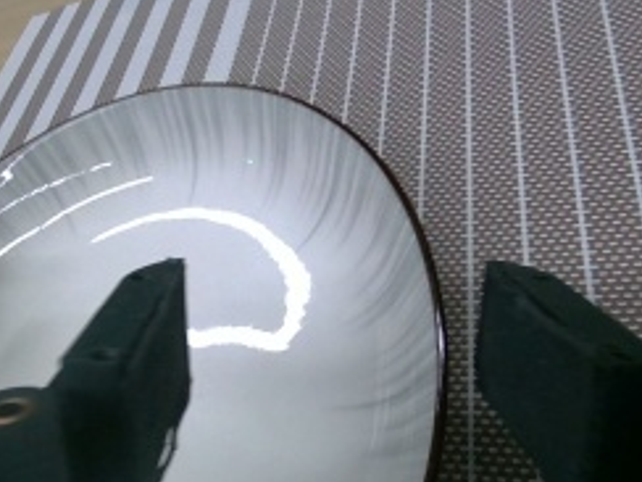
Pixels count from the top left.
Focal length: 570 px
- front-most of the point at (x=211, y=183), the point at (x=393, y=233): point at (x=393, y=233)
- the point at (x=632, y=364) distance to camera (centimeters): 7.0
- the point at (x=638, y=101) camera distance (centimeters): 15.4
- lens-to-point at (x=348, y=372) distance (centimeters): 10.7
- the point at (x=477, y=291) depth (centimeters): 13.8
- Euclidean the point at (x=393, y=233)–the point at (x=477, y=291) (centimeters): 4.8
